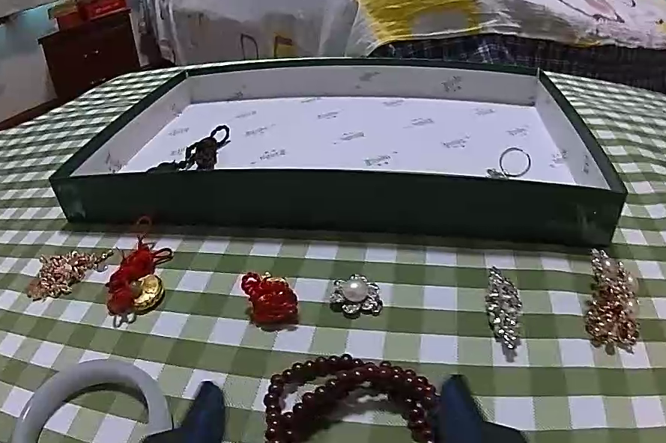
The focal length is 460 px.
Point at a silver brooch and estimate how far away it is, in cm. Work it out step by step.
Location: (353, 295)
Opposite edges: (330, 298), (379, 293)
Size in the image = sqrt((379 - 330)^2 + (298 - 293)^2) = 49 px
Physical size: about 2.1 cm
Distance from the camera = focal length * physical size / size in the image = 460 * 2.1 / 49 = 19.7 cm
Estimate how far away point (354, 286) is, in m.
0.193
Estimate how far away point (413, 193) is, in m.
0.209
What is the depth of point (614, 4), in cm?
87.7
